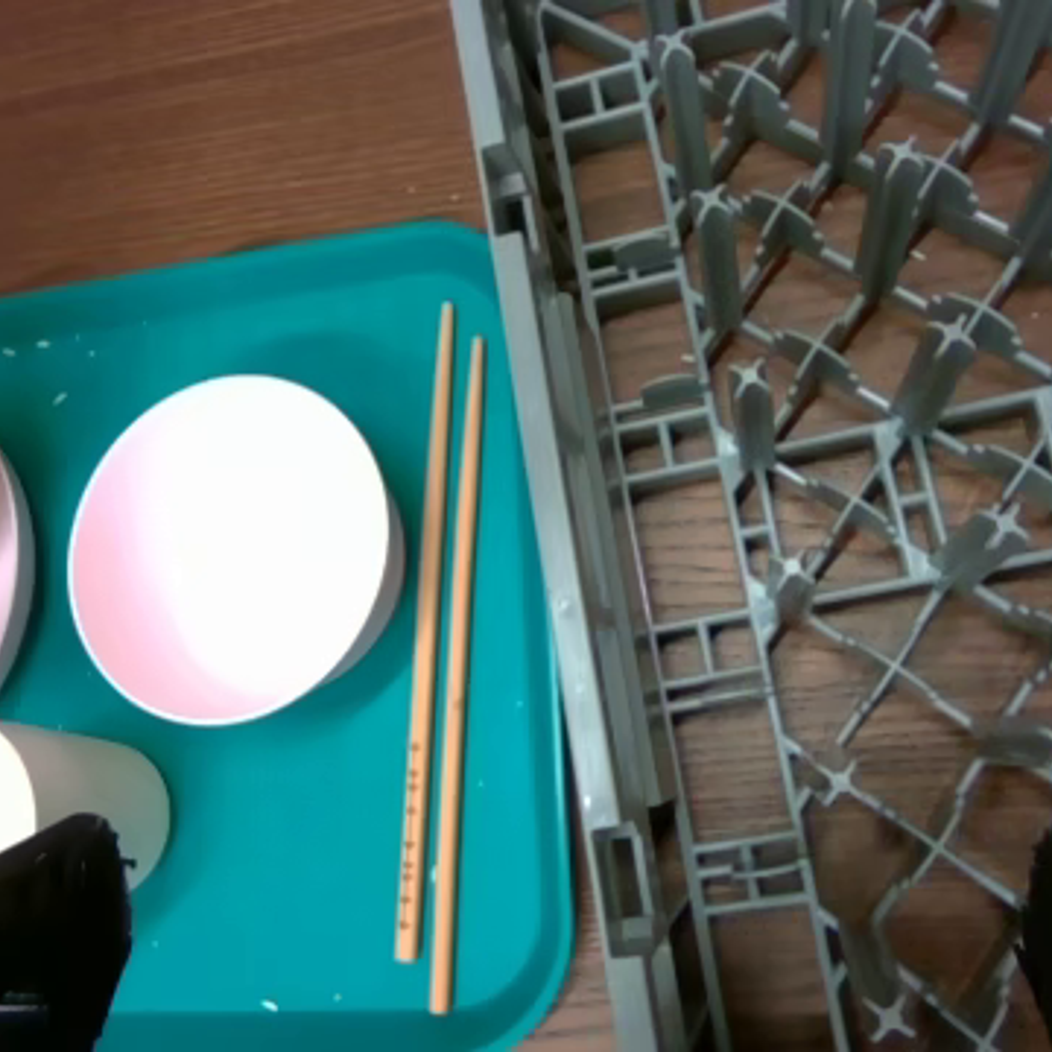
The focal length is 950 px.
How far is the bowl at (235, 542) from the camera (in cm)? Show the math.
Real size ≈ 11.9 cm
Edge pixels: (75, 626), (381, 473)
Apparent size = sqrt((381 - 75)^2 + (626 - 473)^2) = 342 px
Depth = focal length * real size / apparent size = 950 * 11.9 / 342 = 33.1 cm
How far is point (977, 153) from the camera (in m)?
0.340
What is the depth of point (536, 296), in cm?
26.7
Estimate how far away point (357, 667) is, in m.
0.352
